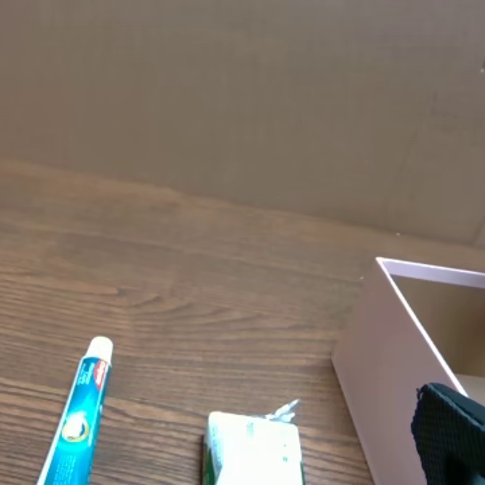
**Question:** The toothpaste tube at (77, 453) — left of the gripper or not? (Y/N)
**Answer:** Y

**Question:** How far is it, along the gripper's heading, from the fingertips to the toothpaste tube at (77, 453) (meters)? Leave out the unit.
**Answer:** 0.095

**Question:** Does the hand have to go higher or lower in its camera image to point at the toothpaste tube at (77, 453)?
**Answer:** down

